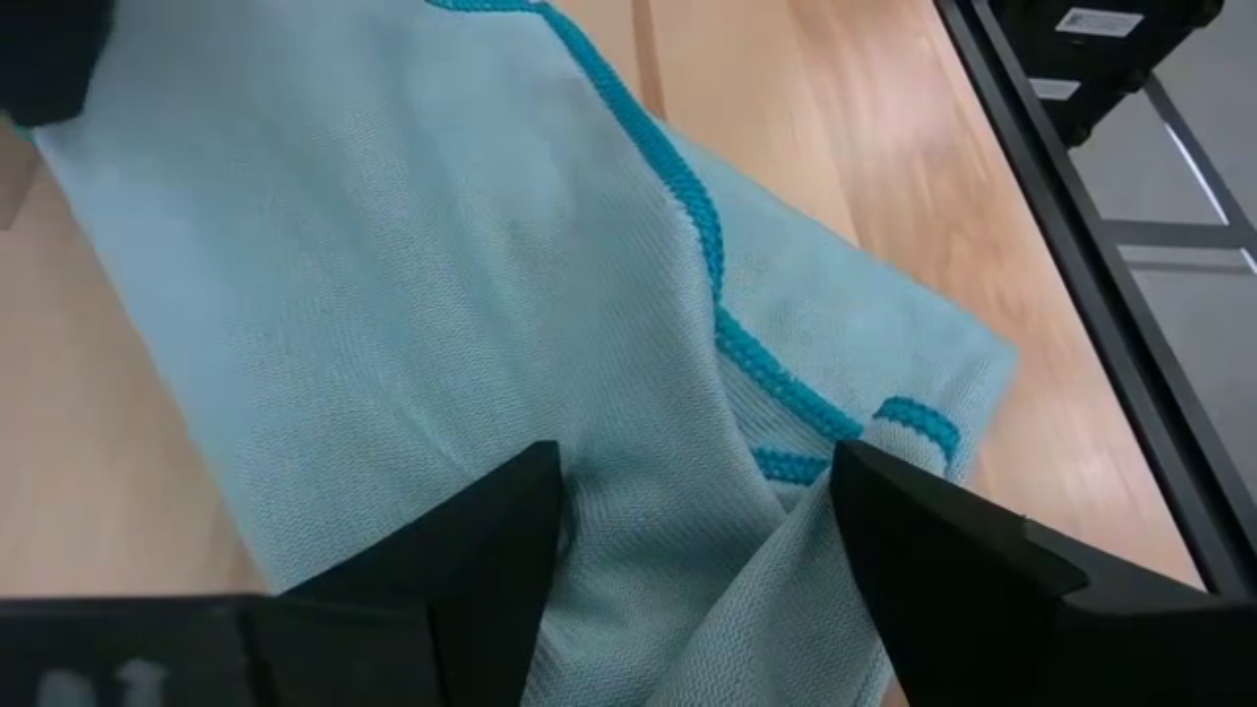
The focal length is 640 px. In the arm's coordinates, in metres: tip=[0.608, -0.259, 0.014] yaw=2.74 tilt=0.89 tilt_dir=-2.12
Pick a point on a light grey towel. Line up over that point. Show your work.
Light grey towel: at (472, 336)
Where the gripper would land: (693, 469)
Gap right in the image ≈ -0.041 m
Gap up in the image ≈ 0.024 m
Image right, in the arm's axes = (cos(yaw), sin(yaw)) = (cos(2.74), sin(2.74)) = (-0.920, 0.391)
Image up, in the arm's axes = (-sin(yaw), cos(yaw)) = (-0.391, -0.920)
Move = gap right × image right + gap up × image up = -0.041 × (-0.920, 0.391) + 0.024 × (-0.391, -0.920) = (0.028, -0.038) m
Goal = tip + move = (0.608, -0.259) + (0.028, -0.038) = (0.636, -0.297) m
Distance to move = √(0.028² + (-0.038)²) = 0.047 m
Already lined up (within 0.02 m)? 0.047 ≥ 0.02, so no
